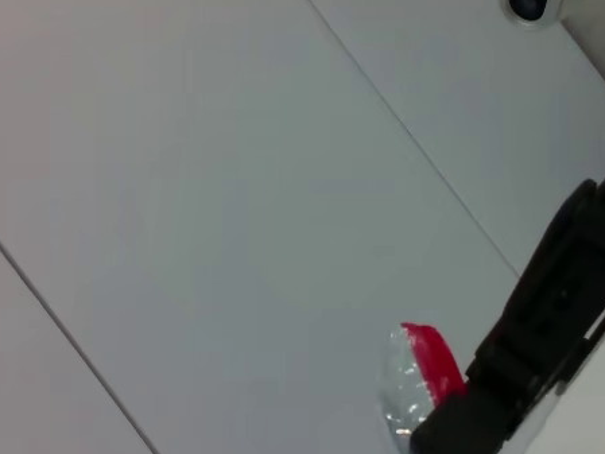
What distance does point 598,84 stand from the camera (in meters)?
0.918

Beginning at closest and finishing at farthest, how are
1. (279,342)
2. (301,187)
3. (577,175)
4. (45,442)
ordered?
(45,442) → (279,342) → (301,187) → (577,175)

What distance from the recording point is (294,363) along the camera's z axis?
0.522 meters

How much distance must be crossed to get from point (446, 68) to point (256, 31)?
0.216 metres

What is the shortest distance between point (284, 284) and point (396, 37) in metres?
0.296

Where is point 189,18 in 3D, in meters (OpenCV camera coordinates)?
(-0.080, -0.147, 0.584)

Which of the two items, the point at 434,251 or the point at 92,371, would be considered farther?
the point at 434,251

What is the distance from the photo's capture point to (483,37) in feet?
2.675

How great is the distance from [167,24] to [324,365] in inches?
10.06

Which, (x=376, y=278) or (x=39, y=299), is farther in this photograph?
(x=376, y=278)

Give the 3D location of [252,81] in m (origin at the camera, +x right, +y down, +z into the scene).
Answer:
(-0.036, -0.106, 0.599)

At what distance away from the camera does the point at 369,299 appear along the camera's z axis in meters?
0.587

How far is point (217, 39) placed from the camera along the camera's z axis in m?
0.593

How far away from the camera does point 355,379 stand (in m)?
0.548

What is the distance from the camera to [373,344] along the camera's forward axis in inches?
22.50

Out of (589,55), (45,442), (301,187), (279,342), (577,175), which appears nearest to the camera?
(45,442)

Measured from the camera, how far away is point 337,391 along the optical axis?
1.757 feet

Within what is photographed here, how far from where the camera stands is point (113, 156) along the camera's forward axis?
1.642 ft

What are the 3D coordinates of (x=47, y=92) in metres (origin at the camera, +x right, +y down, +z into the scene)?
(-0.151, -0.080, 0.491)

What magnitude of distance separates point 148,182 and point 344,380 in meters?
0.182

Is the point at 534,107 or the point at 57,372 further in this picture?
the point at 534,107

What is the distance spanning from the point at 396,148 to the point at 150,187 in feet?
0.789

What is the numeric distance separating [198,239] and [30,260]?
0.109 metres
